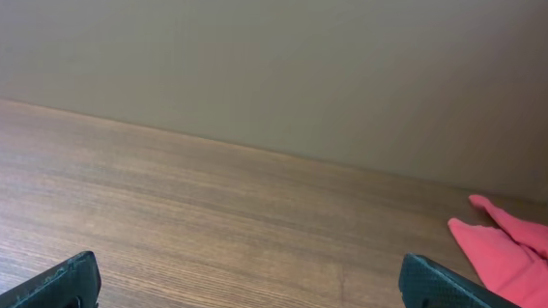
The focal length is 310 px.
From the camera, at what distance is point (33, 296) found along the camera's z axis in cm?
6.4

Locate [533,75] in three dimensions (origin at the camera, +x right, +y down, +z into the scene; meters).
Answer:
(0.428, -0.129, 0.536)

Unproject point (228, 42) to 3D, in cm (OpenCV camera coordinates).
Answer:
(-8.2, -19.9, 55.6)

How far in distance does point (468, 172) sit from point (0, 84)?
97.9 cm

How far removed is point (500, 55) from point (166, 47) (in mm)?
570

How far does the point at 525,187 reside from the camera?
2.049 feet

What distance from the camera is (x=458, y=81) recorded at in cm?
55.0

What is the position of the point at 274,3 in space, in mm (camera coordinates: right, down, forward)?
(0, -252, 522)

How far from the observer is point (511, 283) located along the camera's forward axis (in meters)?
0.392

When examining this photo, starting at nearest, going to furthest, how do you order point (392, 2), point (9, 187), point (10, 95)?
1. point (9, 187)
2. point (392, 2)
3. point (10, 95)

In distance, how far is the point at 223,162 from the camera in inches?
22.05

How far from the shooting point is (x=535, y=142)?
58.5 cm

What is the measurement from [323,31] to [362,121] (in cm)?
17.9

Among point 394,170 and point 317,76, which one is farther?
point 394,170

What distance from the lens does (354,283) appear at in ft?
1.162

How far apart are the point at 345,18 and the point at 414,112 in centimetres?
20.9

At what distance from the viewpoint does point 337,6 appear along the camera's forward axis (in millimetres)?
515

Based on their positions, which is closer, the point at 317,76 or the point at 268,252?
the point at 268,252

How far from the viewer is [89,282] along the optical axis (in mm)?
86

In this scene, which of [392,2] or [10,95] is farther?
[10,95]

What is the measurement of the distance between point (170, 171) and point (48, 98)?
0.371 m

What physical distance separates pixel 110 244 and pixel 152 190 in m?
0.117

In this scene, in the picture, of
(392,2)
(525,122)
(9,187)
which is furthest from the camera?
(525,122)
